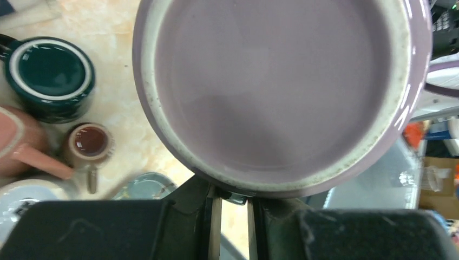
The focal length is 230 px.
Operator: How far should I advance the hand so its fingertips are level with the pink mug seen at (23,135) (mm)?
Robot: 56 millimeters.
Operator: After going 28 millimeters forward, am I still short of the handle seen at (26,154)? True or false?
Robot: True.
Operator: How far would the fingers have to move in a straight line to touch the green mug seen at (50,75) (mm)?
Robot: 240 millimeters.
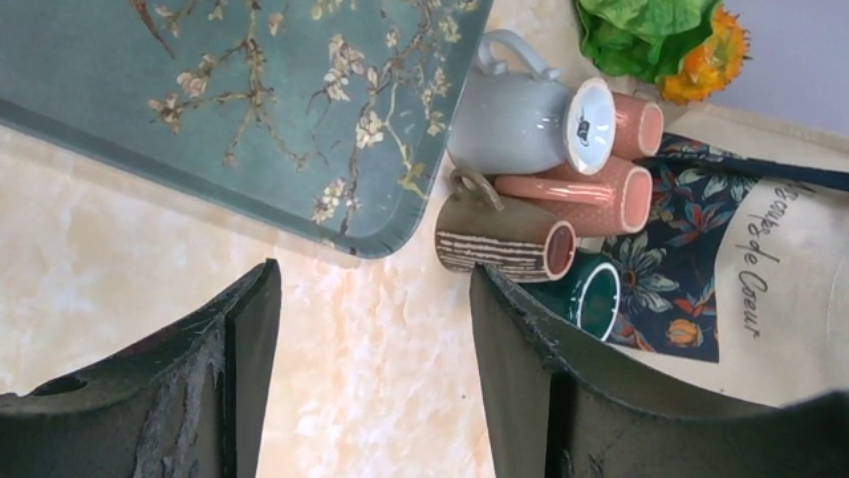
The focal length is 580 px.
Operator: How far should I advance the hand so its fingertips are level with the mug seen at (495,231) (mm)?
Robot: 161 millimeters.
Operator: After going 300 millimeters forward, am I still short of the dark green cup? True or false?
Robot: False.
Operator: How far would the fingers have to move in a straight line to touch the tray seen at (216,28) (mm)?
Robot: 194 millimeters.
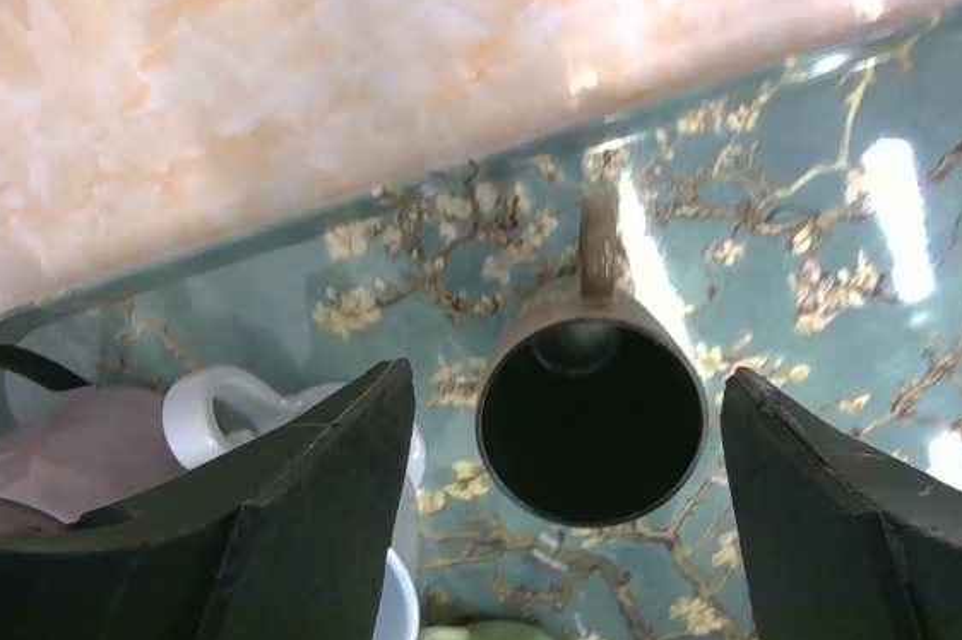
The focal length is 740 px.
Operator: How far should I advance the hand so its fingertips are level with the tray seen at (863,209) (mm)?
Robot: 127 millimeters.
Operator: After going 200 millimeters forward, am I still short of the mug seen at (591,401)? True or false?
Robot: False.
